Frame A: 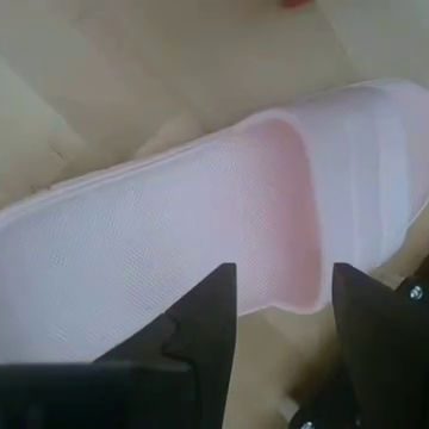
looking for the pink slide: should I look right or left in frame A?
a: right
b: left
a
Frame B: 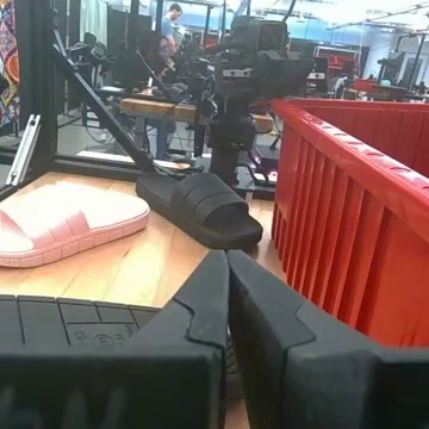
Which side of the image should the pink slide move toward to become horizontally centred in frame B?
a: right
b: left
a
